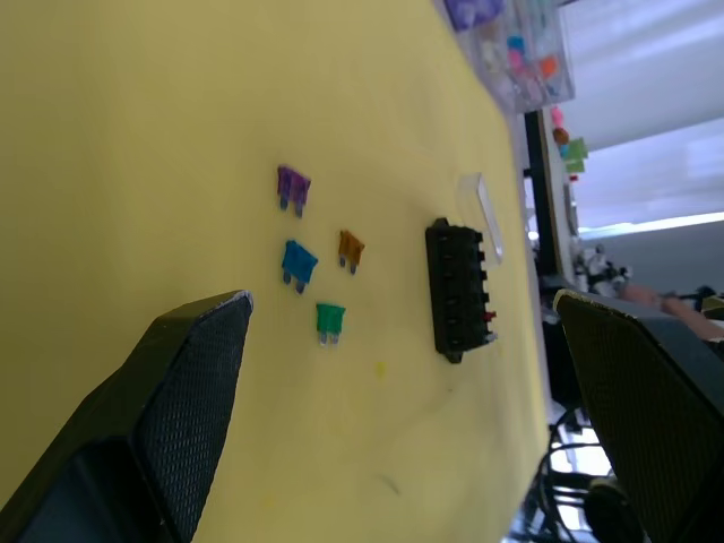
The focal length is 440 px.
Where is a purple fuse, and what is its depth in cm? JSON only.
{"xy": [292, 187], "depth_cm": 18.7}
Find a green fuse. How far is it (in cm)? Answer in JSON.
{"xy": [330, 313], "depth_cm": 20.0}
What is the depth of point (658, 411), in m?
0.07
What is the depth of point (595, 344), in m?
0.09
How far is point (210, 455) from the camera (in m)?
0.08
